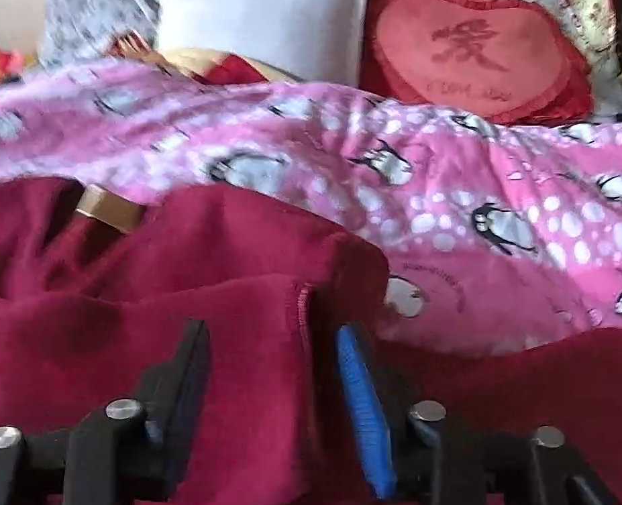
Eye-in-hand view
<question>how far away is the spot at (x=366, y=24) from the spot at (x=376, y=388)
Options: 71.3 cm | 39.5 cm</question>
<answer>71.3 cm</answer>
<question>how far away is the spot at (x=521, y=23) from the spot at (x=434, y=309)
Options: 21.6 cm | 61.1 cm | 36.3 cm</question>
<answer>61.1 cm</answer>
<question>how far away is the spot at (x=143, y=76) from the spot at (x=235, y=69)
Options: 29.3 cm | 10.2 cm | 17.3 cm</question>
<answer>17.3 cm</answer>
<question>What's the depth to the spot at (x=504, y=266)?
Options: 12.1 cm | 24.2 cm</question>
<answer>24.2 cm</answer>
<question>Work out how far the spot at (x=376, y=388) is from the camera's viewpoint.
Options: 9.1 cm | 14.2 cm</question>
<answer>9.1 cm</answer>
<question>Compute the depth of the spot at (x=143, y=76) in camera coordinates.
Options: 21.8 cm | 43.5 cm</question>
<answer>43.5 cm</answer>
